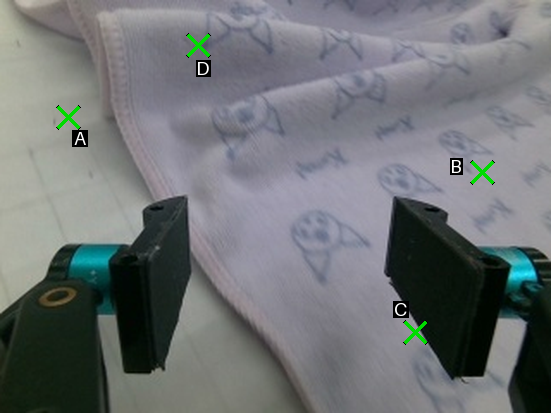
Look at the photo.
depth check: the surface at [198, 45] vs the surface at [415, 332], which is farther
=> surface at [198, 45]
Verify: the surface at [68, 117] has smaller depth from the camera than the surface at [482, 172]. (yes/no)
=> Yes.
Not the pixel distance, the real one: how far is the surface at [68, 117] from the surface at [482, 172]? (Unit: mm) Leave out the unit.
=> 197
